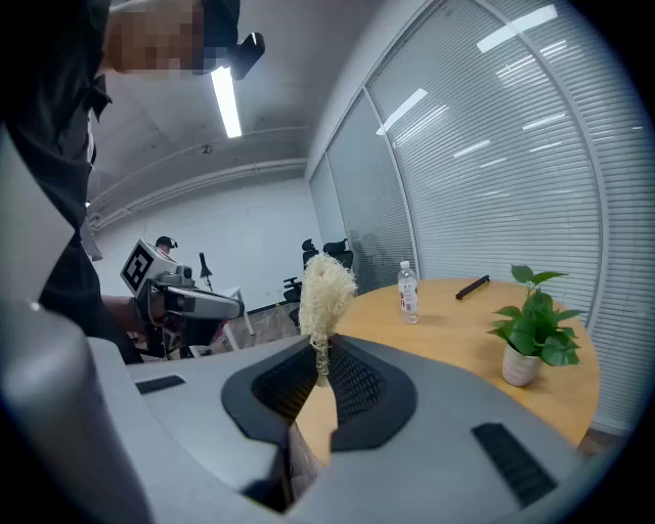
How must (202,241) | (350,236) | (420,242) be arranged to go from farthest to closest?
(202,241) > (350,236) > (420,242)

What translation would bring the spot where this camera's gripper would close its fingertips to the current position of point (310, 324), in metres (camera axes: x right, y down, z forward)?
(-0.004, -0.010, -0.012)

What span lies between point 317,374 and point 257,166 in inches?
138.16

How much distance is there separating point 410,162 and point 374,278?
125.6 centimetres

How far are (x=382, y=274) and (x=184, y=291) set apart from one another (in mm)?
1641

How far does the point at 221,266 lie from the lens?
2.91 meters

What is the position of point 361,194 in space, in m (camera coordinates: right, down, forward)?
(0.372, -0.698, 1.598)

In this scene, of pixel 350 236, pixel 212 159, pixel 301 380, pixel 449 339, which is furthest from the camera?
pixel 212 159

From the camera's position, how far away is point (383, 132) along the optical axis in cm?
103.9

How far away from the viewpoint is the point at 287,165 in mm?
2918

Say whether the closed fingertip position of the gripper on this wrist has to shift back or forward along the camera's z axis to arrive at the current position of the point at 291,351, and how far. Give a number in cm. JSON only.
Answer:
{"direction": "back", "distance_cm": 2.7}

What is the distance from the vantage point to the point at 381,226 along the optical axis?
143.5 cm

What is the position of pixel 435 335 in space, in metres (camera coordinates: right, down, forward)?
(0.338, 0.240, 0.398)

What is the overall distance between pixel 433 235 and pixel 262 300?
3.25 metres

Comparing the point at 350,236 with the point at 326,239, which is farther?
the point at 326,239

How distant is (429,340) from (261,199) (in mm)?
3582

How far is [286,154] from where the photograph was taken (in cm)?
289.5

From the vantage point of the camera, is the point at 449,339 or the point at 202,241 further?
the point at 202,241

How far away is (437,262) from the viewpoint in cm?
92.1

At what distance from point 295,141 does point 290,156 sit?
0.33 meters

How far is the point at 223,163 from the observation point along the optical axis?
2499mm

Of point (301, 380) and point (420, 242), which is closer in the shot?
point (301, 380)

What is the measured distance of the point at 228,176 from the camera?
8.535 ft

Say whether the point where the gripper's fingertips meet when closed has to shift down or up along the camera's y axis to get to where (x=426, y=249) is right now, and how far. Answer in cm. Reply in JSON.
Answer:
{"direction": "up", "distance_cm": 12.1}

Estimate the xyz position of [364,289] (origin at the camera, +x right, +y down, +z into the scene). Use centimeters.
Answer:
(50.2, 41.3, 203.8)

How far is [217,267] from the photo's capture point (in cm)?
288.7

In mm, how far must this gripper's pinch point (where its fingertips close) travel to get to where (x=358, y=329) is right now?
525
